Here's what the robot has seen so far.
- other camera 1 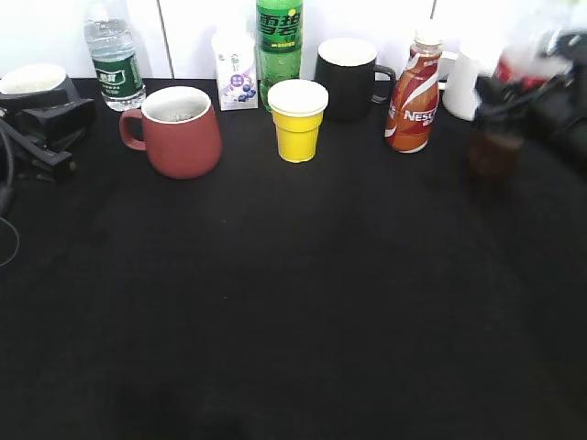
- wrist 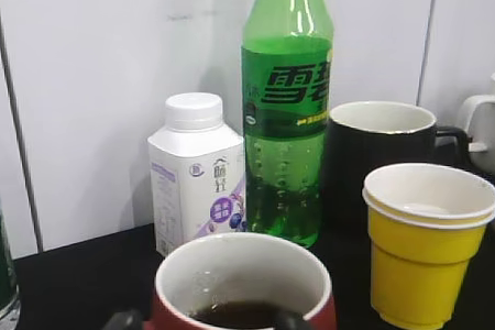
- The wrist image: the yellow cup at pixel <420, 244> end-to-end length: 10.2 cm.
